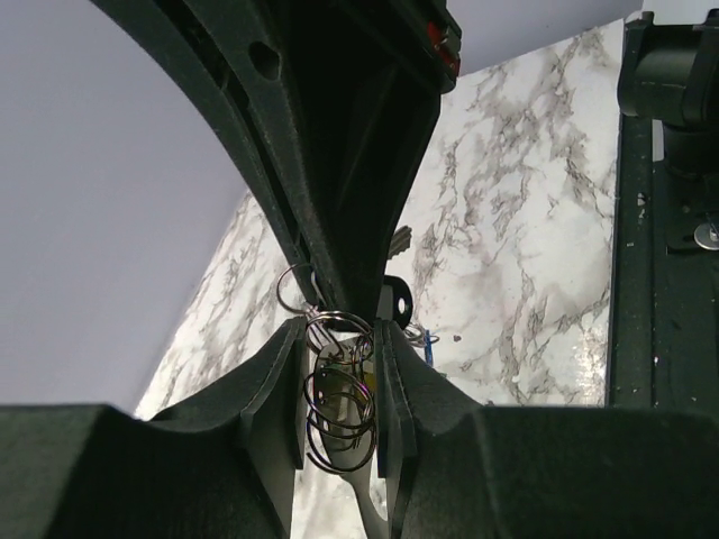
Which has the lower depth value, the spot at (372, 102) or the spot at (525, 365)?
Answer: The spot at (372, 102)
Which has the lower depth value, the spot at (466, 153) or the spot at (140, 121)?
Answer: The spot at (466, 153)
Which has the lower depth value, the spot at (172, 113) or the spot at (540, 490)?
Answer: The spot at (540, 490)
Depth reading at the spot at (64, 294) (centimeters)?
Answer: 68.0 cm
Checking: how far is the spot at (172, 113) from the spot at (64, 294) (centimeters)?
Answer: 38.5 cm
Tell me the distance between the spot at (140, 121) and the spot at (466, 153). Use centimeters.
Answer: 58.4 cm
